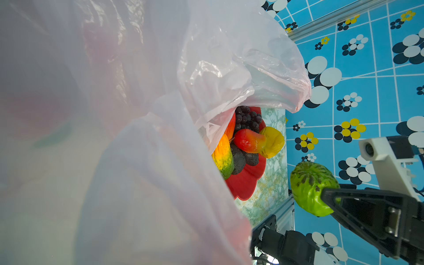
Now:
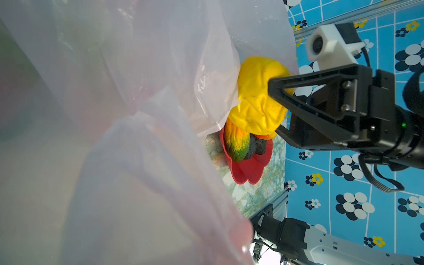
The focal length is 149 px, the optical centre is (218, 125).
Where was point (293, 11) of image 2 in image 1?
[281, 15]
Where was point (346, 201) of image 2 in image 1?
hidden
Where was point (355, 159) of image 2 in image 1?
[361, 161]
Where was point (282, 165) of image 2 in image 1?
[284, 172]
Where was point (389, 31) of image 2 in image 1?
[384, 24]
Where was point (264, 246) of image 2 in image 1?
[267, 261]
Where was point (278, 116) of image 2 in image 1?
moved
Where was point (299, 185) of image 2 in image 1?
hidden
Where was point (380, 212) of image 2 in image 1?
hidden
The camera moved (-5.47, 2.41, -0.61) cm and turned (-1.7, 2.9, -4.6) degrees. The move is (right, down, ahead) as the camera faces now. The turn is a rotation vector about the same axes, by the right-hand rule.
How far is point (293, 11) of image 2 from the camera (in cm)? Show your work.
Match in image 1: (281, 15)
Lens distortion: small, but non-square pixels can throw off triangulation
Estimated depth ≈ 65.9 cm
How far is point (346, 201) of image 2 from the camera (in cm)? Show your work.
Match in image 1: hidden, so can't triangulate
Estimated depth ≈ 63.1 cm
